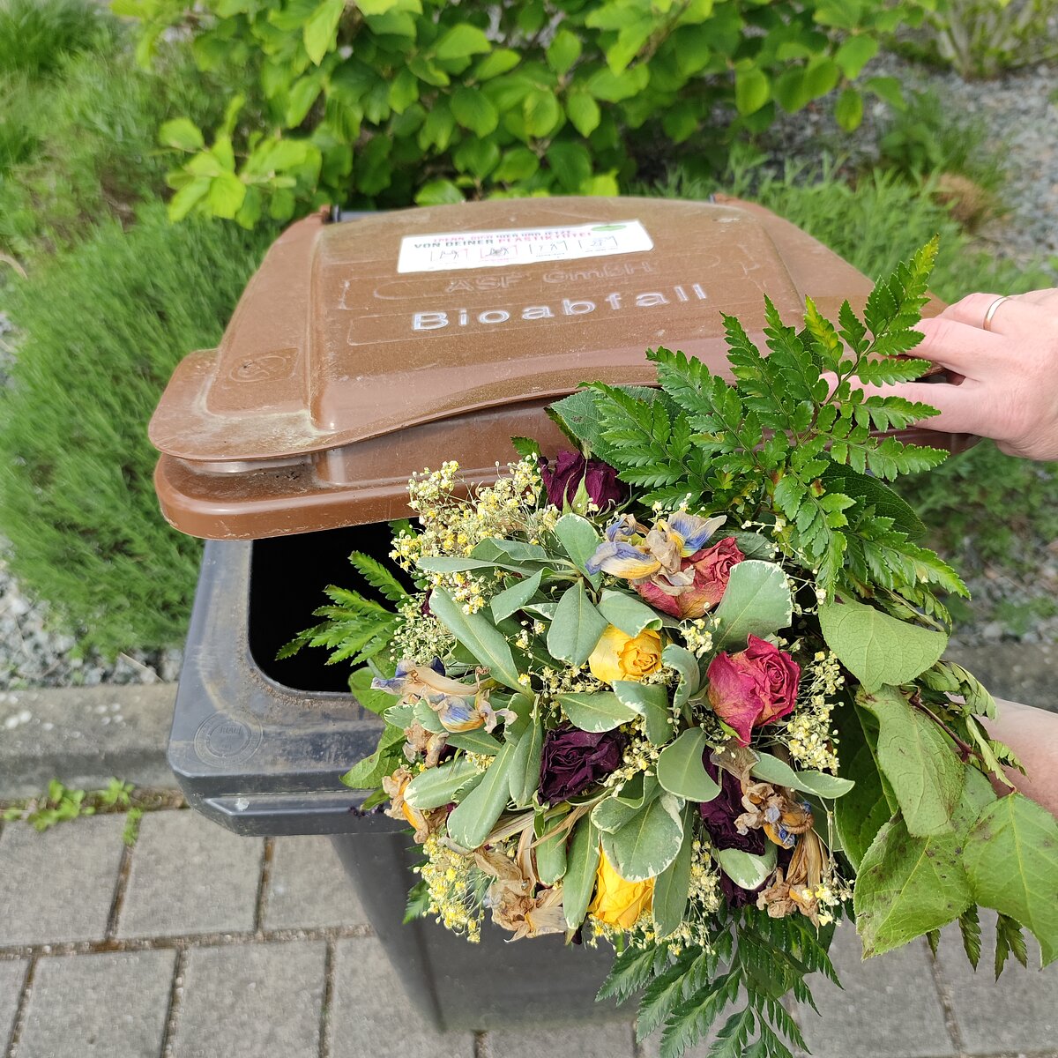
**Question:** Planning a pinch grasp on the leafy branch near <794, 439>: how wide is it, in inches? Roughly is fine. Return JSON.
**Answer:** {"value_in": 8}

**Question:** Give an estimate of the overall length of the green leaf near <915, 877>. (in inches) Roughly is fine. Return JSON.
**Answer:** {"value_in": 5}

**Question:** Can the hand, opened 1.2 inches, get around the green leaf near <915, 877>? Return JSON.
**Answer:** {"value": false}

